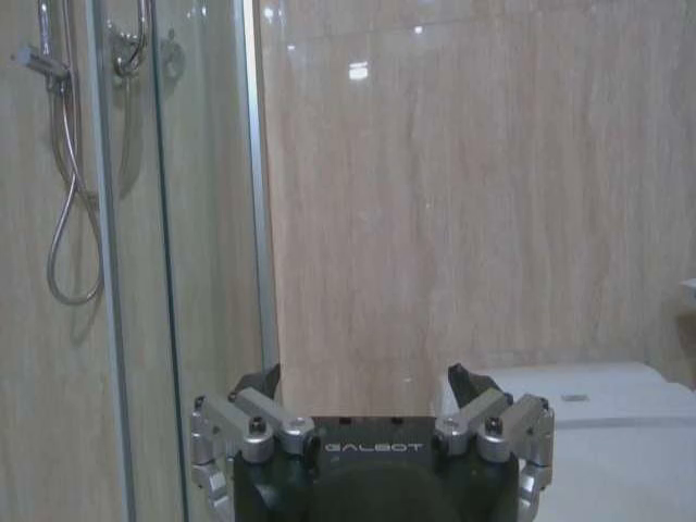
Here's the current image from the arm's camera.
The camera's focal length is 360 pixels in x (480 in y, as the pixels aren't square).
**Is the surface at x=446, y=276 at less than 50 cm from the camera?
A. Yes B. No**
B.

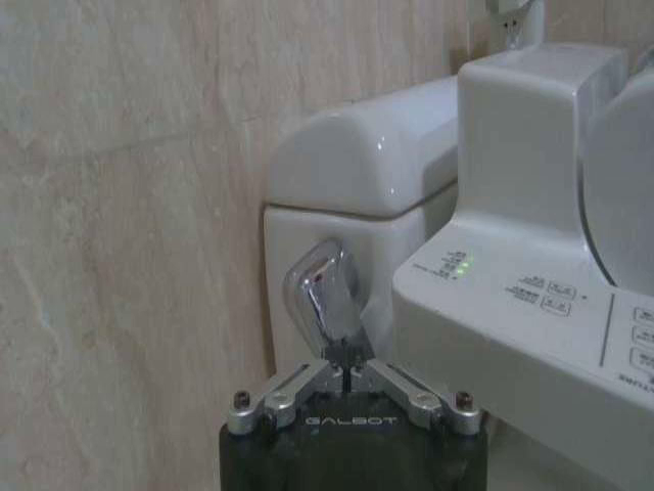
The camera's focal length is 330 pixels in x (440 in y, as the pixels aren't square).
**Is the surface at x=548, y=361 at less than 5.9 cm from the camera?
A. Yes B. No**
B.

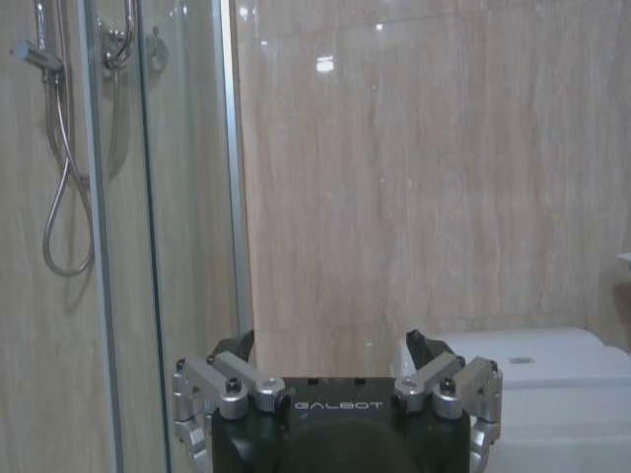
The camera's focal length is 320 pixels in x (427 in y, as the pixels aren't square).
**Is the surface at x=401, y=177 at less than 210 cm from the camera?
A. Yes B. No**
A.

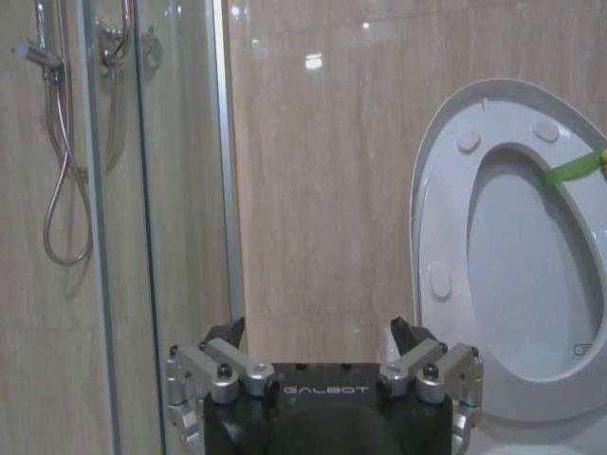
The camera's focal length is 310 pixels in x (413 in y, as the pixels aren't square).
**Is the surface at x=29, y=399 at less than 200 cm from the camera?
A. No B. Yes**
B.

